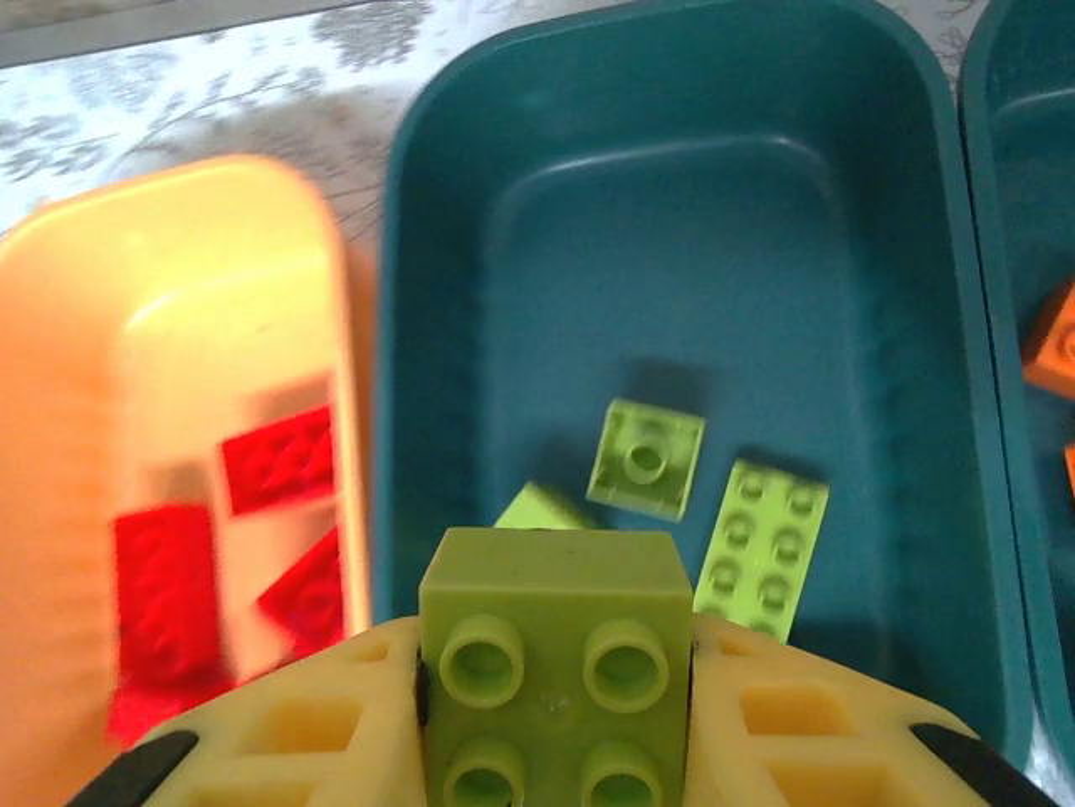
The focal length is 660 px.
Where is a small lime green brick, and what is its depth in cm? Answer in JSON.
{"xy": [540, 508], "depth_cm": 21.3}
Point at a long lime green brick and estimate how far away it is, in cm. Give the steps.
Pixel: (770, 516)
Opposite edges: (713, 536), (808, 564)
Apparent size = √((808 − 713)² + (564 − 536)²) = 99 px
Physical size ≈ 3.1 cm
Distance = focal length × physical size / apparent size = 660 × 3.1 / 99 = 20.7 cm
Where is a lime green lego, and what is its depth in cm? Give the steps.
Pixel: (647, 449)
Opposite edges: (634, 509), (658, 409)
Apparent size = √((658 − 634)² + (509 − 409)²) = 103 px
Physical size ≈ 3.4 cm
Distance = focal length × physical size / apparent size = 660 × 3.4 / 103 = 21.8 cm
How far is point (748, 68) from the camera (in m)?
0.214
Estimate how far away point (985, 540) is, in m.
0.155
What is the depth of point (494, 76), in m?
0.215
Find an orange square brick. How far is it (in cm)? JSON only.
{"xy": [1050, 345], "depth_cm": 19.6}
